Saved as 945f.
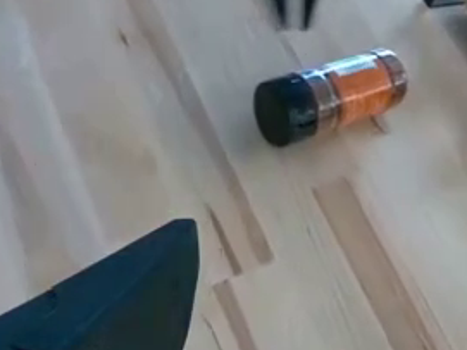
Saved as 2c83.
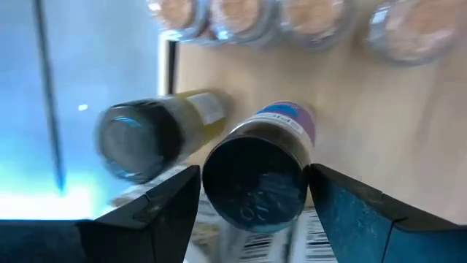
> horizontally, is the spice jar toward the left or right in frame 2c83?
right
